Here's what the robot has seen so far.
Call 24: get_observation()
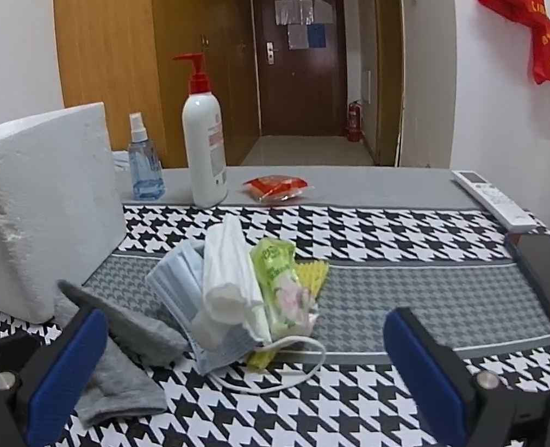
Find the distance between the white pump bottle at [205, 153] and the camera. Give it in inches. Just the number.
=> 15.8
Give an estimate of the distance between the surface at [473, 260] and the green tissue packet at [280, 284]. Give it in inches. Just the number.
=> 8.8
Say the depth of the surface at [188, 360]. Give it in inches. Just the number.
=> 8.4
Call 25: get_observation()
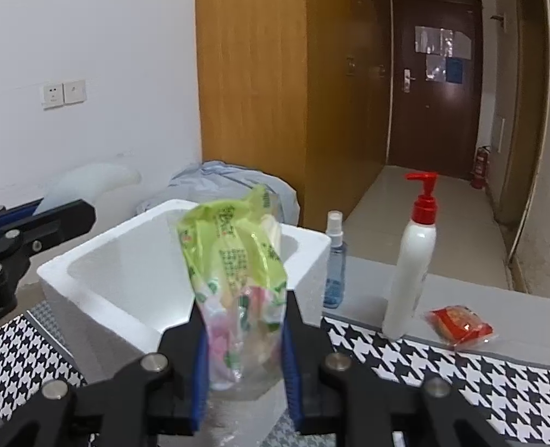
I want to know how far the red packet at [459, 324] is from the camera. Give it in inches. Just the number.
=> 14.2
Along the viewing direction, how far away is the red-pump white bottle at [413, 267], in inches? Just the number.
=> 13.2
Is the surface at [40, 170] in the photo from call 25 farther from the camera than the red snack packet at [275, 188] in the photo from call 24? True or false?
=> True
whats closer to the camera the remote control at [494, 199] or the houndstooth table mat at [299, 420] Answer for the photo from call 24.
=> houndstooth table mat
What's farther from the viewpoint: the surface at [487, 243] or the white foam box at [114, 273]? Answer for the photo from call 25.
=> surface at [487, 243]
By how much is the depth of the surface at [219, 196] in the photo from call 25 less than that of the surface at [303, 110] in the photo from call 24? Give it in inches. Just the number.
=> 93.5
